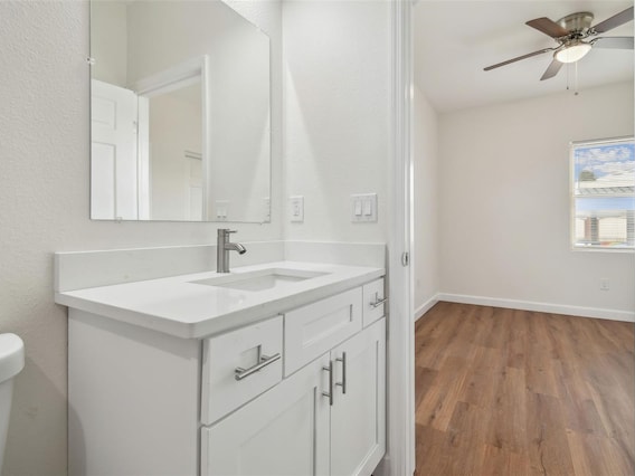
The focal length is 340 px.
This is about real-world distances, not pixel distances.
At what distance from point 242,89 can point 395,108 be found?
0.68 m

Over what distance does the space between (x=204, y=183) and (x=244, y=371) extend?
839 mm

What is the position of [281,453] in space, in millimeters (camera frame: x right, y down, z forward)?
(-88, 527, 834)

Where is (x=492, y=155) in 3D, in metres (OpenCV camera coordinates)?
(2.20, -1.03, 4.16)

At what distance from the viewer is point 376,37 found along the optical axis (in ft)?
4.48

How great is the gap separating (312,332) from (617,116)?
4.37 meters

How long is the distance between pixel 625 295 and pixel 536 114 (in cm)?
223

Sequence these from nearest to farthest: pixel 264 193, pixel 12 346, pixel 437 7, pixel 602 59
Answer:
pixel 12 346, pixel 264 193, pixel 437 7, pixel 602 59

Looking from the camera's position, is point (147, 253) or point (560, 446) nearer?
point (147, 253)

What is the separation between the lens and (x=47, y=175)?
93cm

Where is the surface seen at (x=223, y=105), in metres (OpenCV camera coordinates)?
(-0.39, -0.55, 1.41)

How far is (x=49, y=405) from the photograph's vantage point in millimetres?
928

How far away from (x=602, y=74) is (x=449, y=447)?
3.81 metres

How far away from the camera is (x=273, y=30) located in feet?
5.33

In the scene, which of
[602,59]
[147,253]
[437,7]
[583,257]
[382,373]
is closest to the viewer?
[147,253]

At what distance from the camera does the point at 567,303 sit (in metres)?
3.76

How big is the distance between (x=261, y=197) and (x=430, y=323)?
2.68m

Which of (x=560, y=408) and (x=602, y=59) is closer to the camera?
(x=560, y=408)

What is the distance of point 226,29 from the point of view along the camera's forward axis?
1421 millimetres

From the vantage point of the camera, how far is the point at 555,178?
150 inches

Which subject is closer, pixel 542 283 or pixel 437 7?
pixel 437 7

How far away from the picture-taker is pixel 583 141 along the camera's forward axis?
3631 millimetres

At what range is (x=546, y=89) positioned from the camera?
12.1ft
